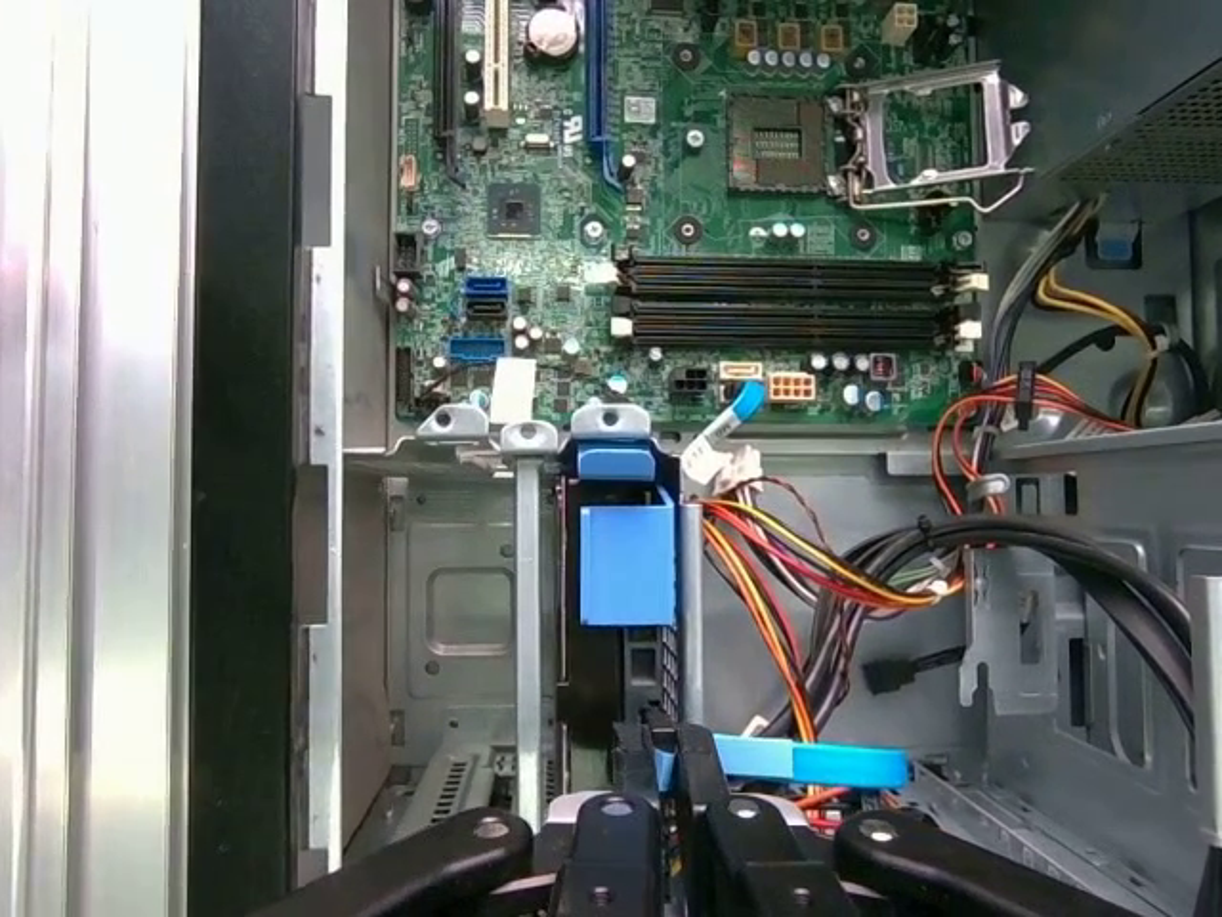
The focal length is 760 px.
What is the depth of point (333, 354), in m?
0.155
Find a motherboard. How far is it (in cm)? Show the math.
Position in the image: (625, 218)
Edge pixels: (396, 214), (972, 214)
Size in the image = 972 - 396 = 576 px
Real size ~ 24.4 cm
Depth = focal length * real size / size in the image = 760 * 24.4 / 576 = 32.2 cm
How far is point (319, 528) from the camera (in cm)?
15.3
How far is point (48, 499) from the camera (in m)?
0.310
